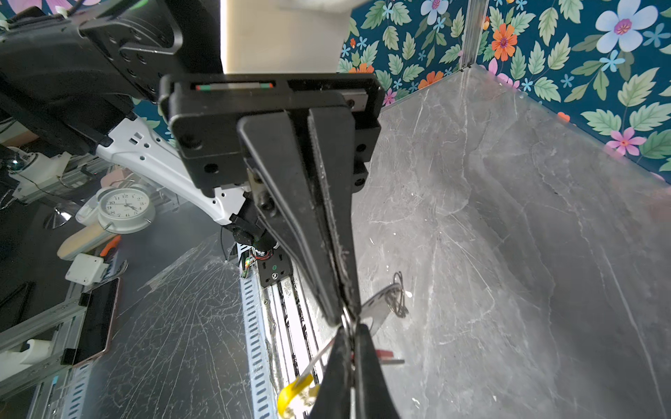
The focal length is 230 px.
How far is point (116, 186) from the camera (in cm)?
65.3
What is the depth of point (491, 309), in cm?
40.0
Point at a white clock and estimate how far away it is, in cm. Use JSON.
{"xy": [127, 211], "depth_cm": 62.0}
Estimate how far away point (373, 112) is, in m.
0.135
